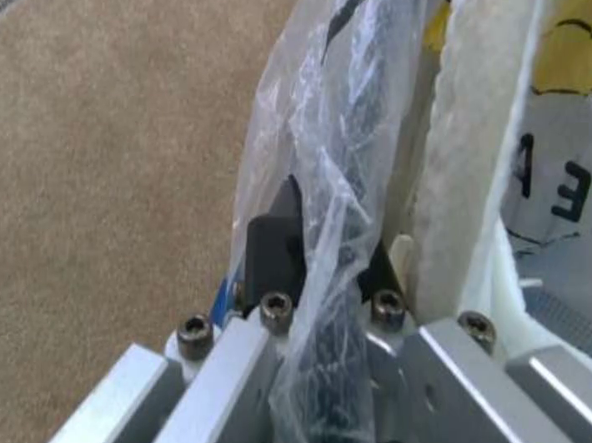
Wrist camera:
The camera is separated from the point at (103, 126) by 44.4 cm.
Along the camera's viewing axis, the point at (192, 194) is 45.2 cm out.
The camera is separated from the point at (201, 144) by 48.1 cm.
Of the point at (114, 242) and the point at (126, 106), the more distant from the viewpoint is the point at (126, 106).
